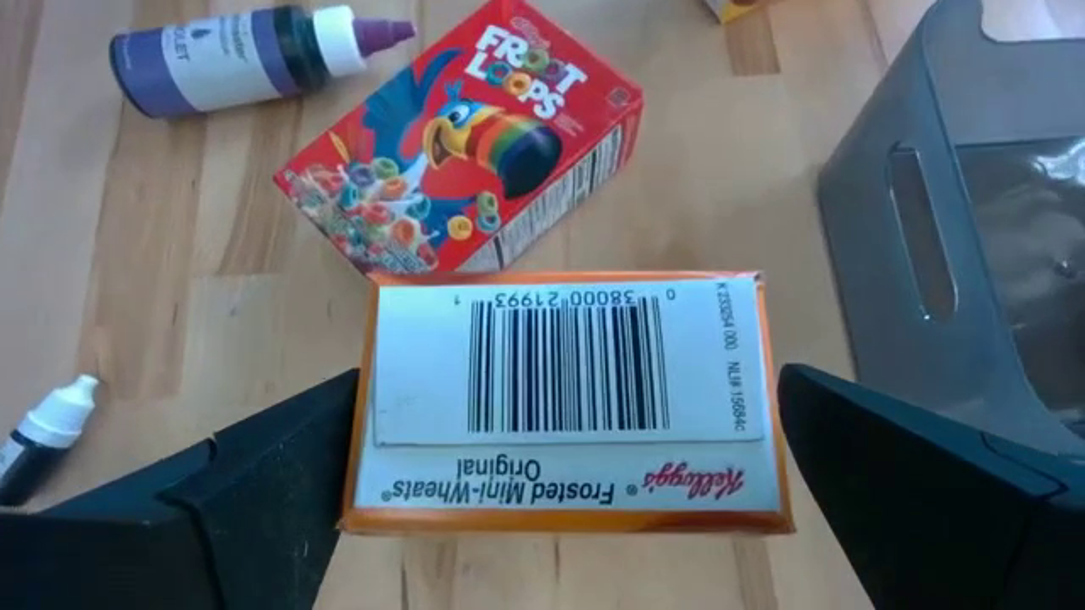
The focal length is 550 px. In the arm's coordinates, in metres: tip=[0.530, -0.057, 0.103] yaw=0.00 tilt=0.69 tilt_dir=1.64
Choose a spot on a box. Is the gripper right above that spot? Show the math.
Box: at (487, 138)
Spot straight below the gripper: (592, 396)
Offset right in the picture ≈ -0.032 m
Offset up in the picture ≈ 0.101 m
Picture right, in the arm's axes = (cos(yaw), sin(yaw)) = (cos(0.00), sin(0.00)) = (1.000, 0.000)
Picture up, in the arm's axes = (-sin(yaw), cos(yaw)) = (0.000, 1.000)
Move = offset right × picture right + offset up × picture up = -0.032 × (1.000, 0.000) + 0.101 × (0.000, 1.000) = (-0.032, 0.101) m
Goal = tip + move = (0.530, -0.057) + (-0.032, 0.101) = (0.498, 0.044) m
Length of the move = √((-0.032)² + 0.101²) = 0.106 m
Lined up (within 0.02 m)? 0.106 ≥ 0.02, so no
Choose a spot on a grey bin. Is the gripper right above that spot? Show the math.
Grey bin: at (951, 187)
Spot straight below the gripper: (592, 396)
Offset right in the picture ≈ 0.100 m
Offset up in the picture ≈ 0.061 m
Picture right, in the arm's axes = (cos(yaw), sin(yaw)) = (cos(0.00), sin(0.00)) = (1.000, 0.000)
Picture up, in the arm's axes = (-sin(yaw), cos(yaw)) = (0.000, 1.000)
Move = offset right × picture right + offset up × picture up = 0.100 × (1.000, 0.000) + 0.061 × (0.000, 1.000) = (0.100, 0.061) m
Goal = tip + move = (0.530, -0.057) + (0.100, 0.061) = (0.630, 0.004) m
Length of the move = √(0.100² + 0.061²) = 0.117 m
Lined up (within 0.02 m)? 0.117 ≥ 0.02, so no
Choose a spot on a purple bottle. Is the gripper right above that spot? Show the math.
Purple bottle: at (231, 60)
Spot straight below the gripper: (592, 396)
Offset right in the picture ≈ -0.138 m
Offset up in the picture ≈ 0.146 m
Picture right, in the arm's axes = (cos(yaw), sin(yaw)) = (cos(0.00), sin(0.00)) = (1.000, 0.000)
Picture up, in the arm's axes = (-sin(yaw), cos(yaw)) = (0.000, 1.000)
Move = offset right × picture right + offset up × picture up = -0.138 × (1.000, 0.000) + 0.146 × (0.000, 1.000) = (-0.138, 0.146) m
Goal = tip + move = (0.530, -0.057) + (-0.138, 0.146) = (0.392, 0.089) m
Length of the move = √((-0.138)² + 0.146²) = 0.201 m
Lined up (within 0.02 m)? 0.201 ≥ 0.02, so no
